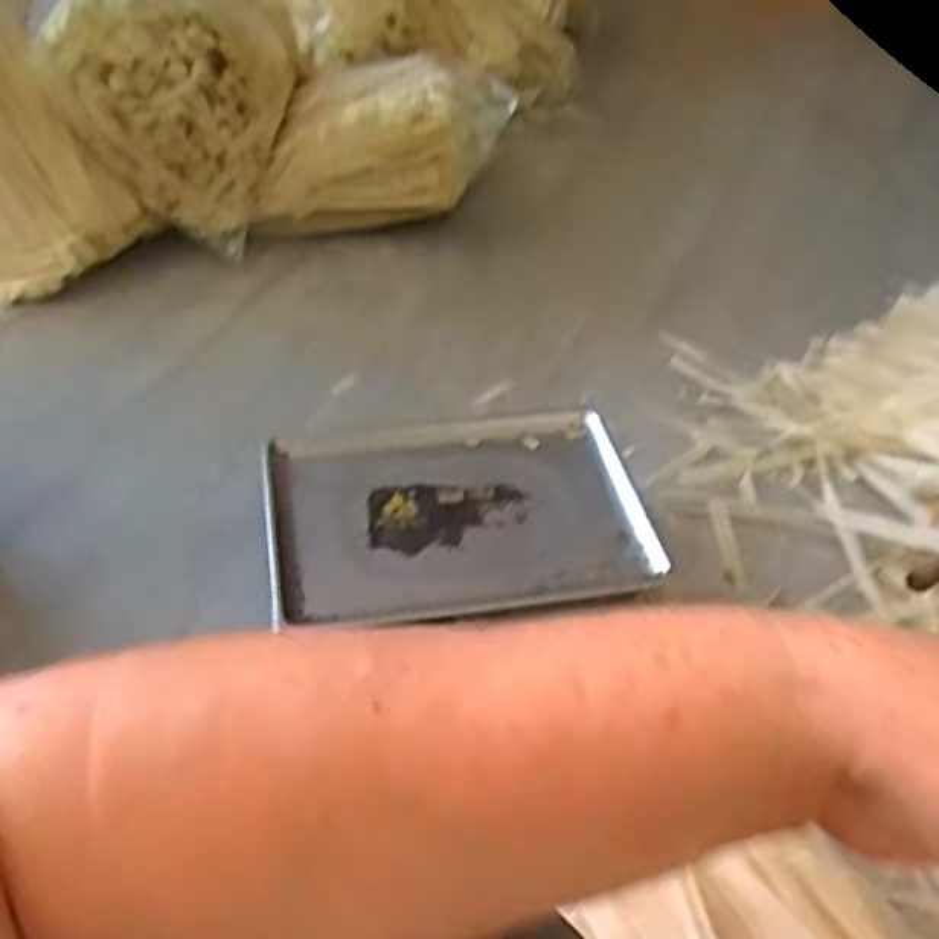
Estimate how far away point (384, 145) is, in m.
1.313
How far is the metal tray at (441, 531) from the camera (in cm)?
90.7
